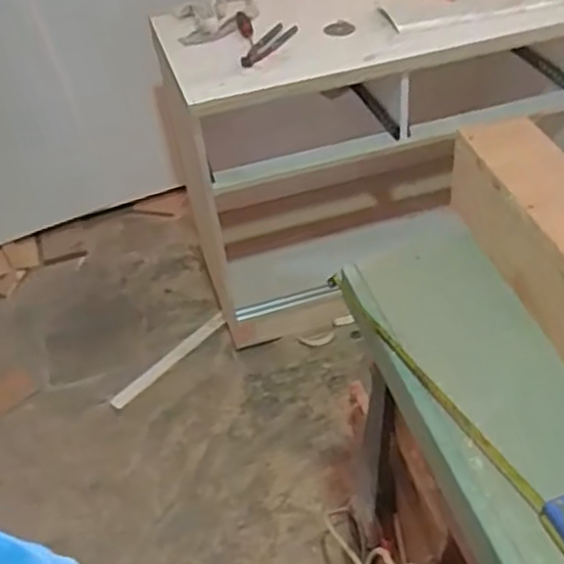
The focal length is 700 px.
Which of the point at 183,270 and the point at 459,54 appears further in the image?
the point at 183,270

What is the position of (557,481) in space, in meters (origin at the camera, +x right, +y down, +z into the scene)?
(0.286, 0.207, 0.715)

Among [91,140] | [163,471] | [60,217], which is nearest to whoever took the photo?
[91,140]

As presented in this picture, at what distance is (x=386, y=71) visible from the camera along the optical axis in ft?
5.46

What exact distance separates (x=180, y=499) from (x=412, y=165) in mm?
1402

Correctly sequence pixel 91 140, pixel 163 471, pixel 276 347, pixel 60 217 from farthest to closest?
pixel 60 217 > pixel 276 347 > pixel 163 471 > pixel 91 140

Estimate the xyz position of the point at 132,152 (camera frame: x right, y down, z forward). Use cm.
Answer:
(-35.4, -30.7, 167.1)

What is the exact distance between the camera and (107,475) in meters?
1.85

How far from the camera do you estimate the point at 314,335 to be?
206.0cm

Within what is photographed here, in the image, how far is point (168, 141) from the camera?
162.9 cm

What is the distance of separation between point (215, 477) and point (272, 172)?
75.9cm

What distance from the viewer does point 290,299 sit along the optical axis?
2042 mm

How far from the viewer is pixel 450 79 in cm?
175.8

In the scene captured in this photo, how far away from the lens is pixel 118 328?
88.36 inches

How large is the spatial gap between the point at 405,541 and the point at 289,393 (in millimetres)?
865

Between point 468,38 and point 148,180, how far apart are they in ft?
2.88

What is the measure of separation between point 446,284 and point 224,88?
0.91 m

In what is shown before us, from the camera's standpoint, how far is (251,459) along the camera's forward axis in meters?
1.71

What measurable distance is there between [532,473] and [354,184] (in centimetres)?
182.5

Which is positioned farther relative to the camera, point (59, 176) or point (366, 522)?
point (59, 176)

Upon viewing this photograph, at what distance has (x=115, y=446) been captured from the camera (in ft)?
6.21

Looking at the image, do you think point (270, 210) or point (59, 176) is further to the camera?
point (270, 210)

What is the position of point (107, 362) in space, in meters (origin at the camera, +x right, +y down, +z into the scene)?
(-0.514, 0.238, 2.066)
